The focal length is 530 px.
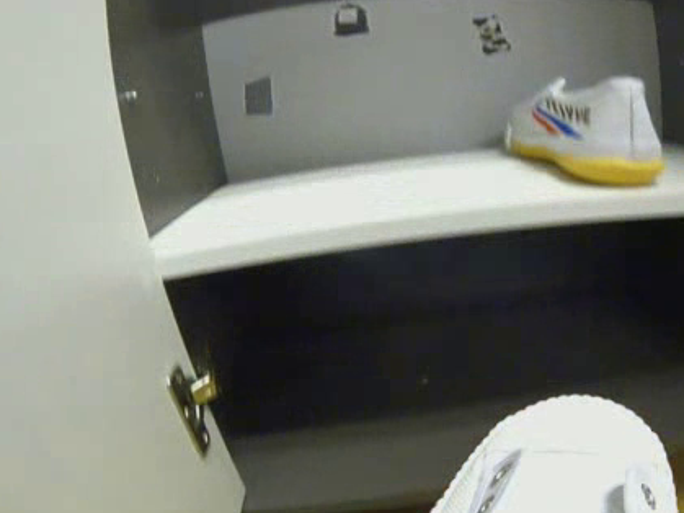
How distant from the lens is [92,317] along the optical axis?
21.6 cm

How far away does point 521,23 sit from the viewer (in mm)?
458

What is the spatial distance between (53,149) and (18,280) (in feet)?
0.232

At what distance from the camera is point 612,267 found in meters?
0.512

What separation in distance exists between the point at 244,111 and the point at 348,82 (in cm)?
11.0

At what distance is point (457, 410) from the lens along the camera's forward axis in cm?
37.2

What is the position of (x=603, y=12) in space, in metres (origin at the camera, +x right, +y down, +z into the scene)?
(0.251, -0.303, 0.439)

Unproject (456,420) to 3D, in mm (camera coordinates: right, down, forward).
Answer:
(84, 137, 361)

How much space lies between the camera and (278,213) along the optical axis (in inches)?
12.93

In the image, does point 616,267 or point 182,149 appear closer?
point 182,149

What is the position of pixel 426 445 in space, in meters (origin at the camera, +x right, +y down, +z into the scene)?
(0.058, 0.149, 0.339)

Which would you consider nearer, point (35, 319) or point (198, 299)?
point (35, 319)

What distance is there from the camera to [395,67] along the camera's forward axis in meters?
0.493

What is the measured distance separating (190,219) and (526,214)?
0.229 m

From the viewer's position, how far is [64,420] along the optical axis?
0.177 m

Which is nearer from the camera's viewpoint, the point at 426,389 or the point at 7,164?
the point at 7,164

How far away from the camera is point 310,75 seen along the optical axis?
50.3 cm

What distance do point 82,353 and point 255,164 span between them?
36.7 centimetres

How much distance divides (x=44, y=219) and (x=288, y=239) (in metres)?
0.125

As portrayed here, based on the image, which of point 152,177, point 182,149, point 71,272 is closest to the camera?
point 71,272

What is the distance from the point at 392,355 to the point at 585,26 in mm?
428

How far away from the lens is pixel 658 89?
45.9 cm

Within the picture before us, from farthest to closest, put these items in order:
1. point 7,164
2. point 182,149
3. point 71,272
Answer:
point 182,149
point 71,272
point 7,164
